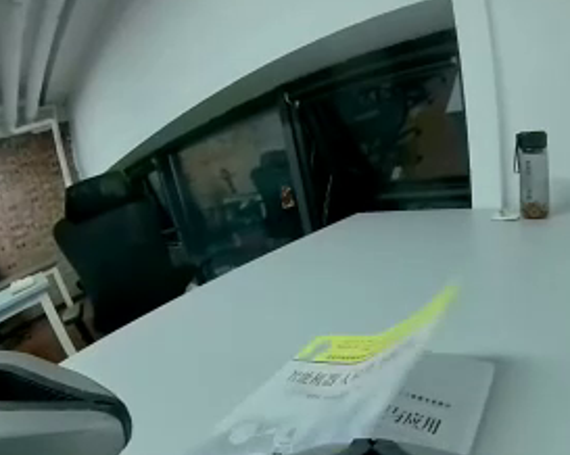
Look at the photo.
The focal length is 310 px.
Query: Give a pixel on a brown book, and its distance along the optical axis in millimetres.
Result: I don't see the brown book anywhere in the frame.
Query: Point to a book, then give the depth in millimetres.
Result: [368, 376], 236 millimetres
